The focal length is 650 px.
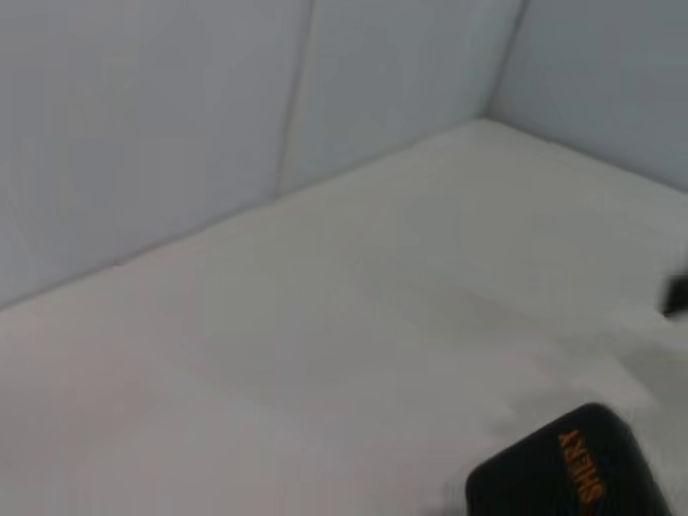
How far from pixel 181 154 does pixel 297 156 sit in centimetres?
11.7

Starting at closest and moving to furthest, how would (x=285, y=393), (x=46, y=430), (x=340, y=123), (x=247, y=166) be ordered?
(x=46, y=430), (x=285, y=393), (x=247, y=166), (x=340, y=123)

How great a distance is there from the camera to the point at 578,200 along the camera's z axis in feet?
1.925

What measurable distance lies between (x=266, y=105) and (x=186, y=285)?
0.407 ft

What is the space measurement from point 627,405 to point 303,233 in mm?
220

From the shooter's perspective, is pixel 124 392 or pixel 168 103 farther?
pixel 168 103

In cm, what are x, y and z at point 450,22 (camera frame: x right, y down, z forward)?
(9.8, -20.5, 56.5)

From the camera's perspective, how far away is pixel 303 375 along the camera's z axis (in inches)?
12.78

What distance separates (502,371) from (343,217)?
0.168 m

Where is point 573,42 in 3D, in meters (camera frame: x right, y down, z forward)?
(0.238, -0.221, 0.665)

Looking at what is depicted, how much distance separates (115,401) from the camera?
28.7 centimetres

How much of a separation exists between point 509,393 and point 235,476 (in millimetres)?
153

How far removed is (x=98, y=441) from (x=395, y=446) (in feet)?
0.416

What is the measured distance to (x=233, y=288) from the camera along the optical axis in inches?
14.65

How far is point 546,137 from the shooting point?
711 mm

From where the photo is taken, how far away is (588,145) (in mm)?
690

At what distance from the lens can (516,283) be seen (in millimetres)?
443

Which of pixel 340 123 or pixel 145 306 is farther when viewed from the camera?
pixel 340 123

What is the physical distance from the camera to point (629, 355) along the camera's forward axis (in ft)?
1.300

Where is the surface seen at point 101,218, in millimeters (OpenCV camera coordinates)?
(-121, -22, 338)

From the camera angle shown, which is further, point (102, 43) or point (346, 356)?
point (346, 356)

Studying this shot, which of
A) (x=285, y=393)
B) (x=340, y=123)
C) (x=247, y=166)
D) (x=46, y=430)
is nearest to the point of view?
(x=46, y=430)

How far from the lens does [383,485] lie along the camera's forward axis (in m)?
0.278
